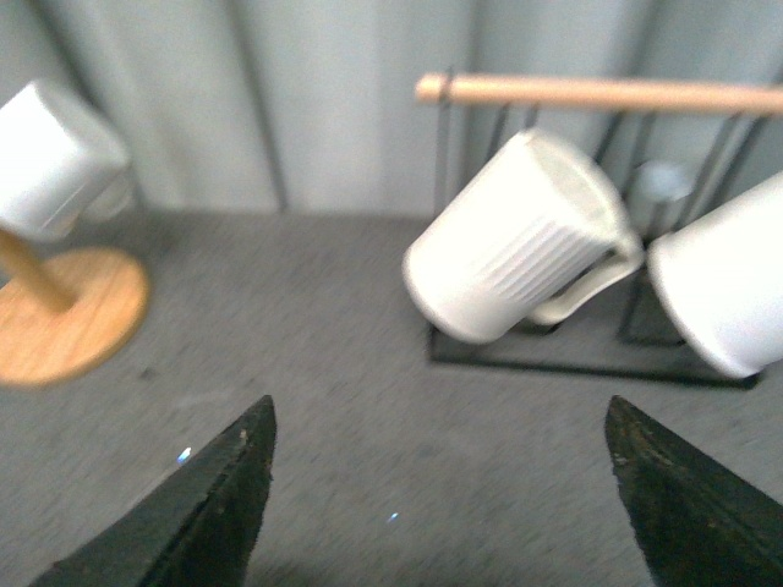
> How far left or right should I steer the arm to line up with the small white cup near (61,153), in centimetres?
Left 19.9 centimetres
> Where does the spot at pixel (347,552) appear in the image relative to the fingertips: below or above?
Below
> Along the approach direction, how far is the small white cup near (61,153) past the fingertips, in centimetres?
About 20.5 centimetres
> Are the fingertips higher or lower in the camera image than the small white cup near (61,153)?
Lower
